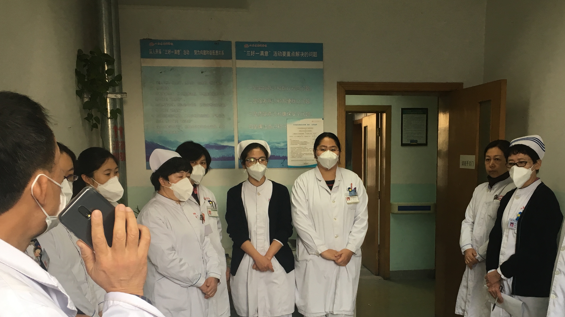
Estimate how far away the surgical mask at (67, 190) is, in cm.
277.0
